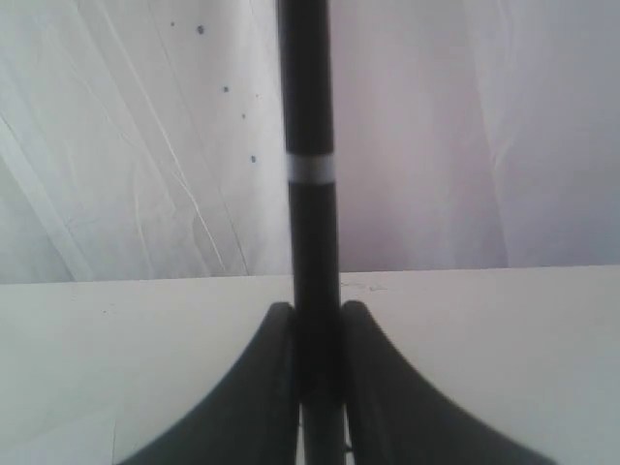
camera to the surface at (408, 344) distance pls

0.479 meters

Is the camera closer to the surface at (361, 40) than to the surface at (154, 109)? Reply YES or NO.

YES

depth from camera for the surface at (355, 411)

0.092 meters

